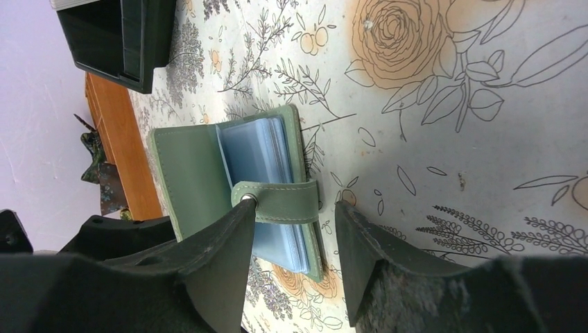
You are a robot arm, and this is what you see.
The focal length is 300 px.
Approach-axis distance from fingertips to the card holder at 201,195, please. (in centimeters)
approximately 2.2 centimeters

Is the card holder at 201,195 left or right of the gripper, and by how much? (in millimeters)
57 millimeters left

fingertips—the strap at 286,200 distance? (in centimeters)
approximately 0.7 centimeters

